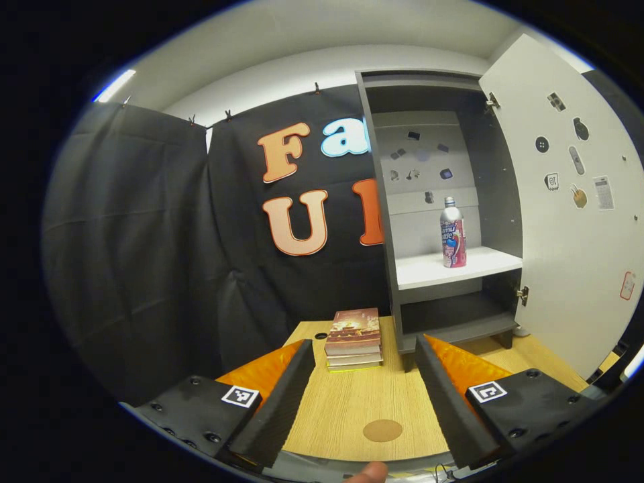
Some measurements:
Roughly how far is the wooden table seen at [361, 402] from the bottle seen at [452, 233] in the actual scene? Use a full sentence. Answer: The direct distance between the wooden table seen at [361, 402] and the bottle seen at [452, 233] works out to 0.565 m.
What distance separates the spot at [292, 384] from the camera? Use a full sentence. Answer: The distance from the camera to the spot at [292, 384] is 0.094 m.
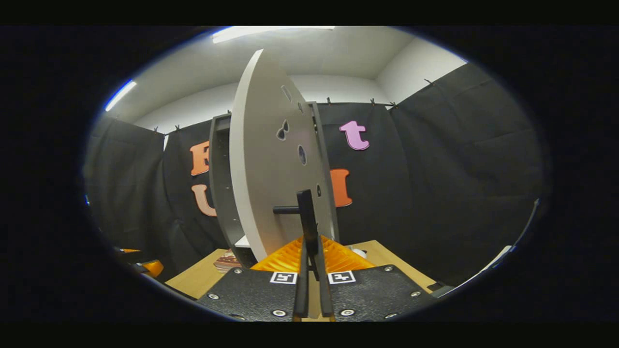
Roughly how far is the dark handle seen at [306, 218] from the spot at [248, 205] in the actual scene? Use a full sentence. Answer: The direct distance between the dark handle seen at [306, 218] and the spot at [248, 205] works out to 0.053 m.
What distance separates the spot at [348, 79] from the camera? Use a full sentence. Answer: The distance from the camera to the spot at [348, 79] is 1.043 m.
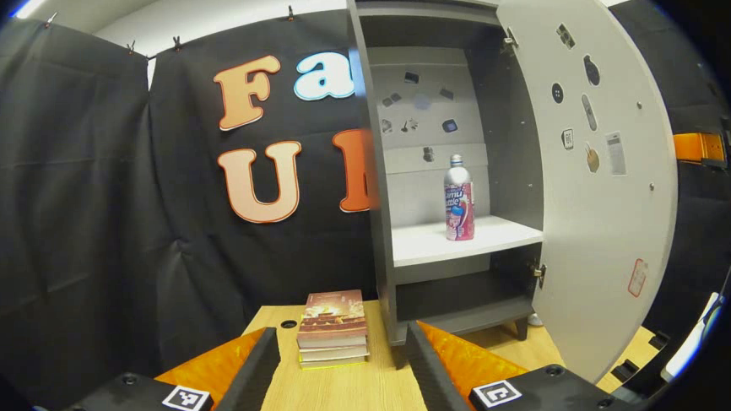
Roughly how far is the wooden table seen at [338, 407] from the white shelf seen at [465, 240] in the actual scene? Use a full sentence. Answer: The direct distance between the wooden table seen at [338, 407] and the white shelf seen at [465, 240] works out to 0.501 m.
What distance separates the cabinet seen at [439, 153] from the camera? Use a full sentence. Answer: The distance from the camera to the cabinet seen at [439, 153] is 0.761 m.
